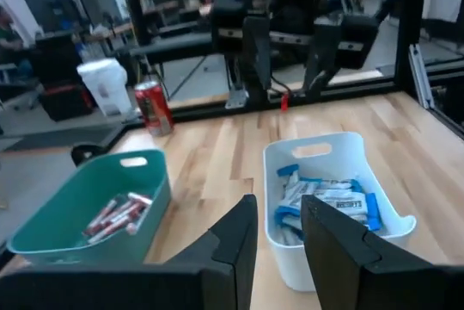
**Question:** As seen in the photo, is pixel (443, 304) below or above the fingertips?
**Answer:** below

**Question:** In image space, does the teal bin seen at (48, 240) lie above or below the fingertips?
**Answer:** below

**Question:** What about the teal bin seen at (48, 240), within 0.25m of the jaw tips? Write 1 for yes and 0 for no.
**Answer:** 0

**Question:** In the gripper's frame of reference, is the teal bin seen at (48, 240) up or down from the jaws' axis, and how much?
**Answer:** down 0.173m

